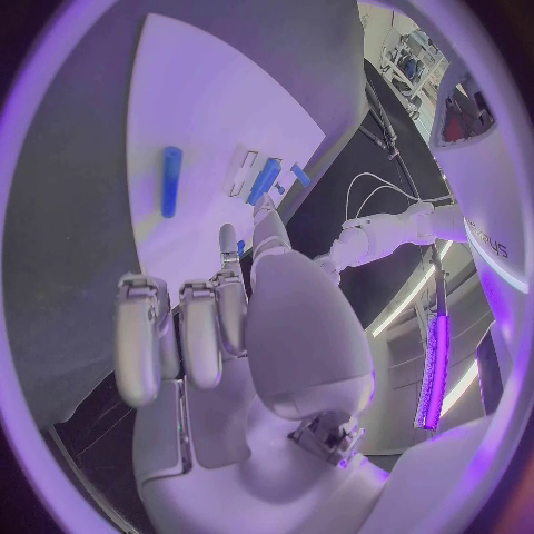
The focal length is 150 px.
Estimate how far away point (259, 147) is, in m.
0.16
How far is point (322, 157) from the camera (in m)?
0.40
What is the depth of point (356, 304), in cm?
96.2
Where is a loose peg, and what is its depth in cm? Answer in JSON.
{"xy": [169, 180], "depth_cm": 9.1}
